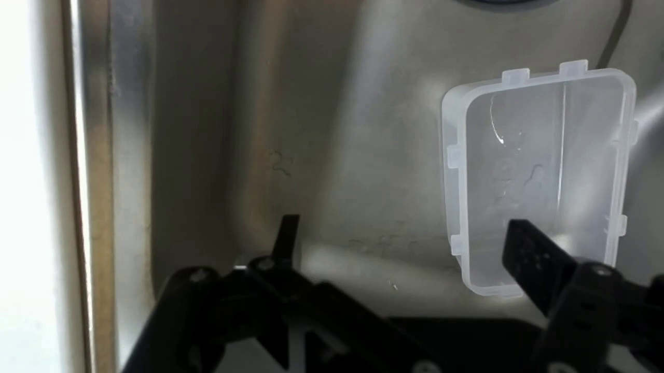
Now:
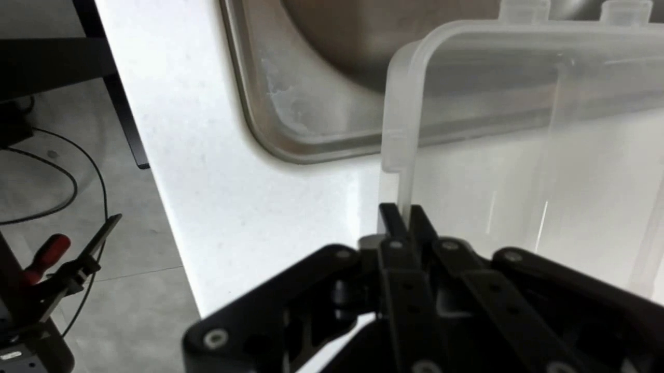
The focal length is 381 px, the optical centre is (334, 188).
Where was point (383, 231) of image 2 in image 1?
on the gripper
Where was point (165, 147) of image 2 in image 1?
out of view
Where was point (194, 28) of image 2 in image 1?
[47, 349]
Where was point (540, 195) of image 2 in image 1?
out of view
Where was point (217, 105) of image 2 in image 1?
out of view
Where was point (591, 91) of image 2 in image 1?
out of view
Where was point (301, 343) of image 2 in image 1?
on the gripper
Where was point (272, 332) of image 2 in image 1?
on the gripper
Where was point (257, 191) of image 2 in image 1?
out of view
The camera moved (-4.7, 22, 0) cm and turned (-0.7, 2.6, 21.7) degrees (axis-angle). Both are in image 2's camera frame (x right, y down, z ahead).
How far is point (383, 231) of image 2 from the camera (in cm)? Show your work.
Same point in image 1: it moves with the camera, so can't triangulate
Estimated depth ≈ 15.2 cm
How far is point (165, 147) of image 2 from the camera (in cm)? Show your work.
Same point in image 1: out of view, so can't triangulate
Estimated depth ≈ 21.9 cm
